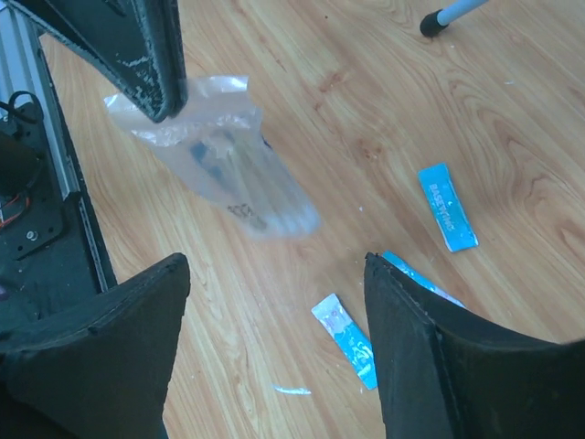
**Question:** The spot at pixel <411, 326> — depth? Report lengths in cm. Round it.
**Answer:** Roughly 9 cm.

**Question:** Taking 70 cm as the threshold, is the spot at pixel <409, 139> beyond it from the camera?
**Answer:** no

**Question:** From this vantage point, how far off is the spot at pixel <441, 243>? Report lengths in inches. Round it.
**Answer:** It's 13 in away.

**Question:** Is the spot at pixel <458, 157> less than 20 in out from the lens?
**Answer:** yes

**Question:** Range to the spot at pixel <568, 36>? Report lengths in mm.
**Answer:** I'd estimate 350 mm.

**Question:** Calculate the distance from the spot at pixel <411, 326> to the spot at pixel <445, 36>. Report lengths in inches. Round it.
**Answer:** About 15 in, straight-line.

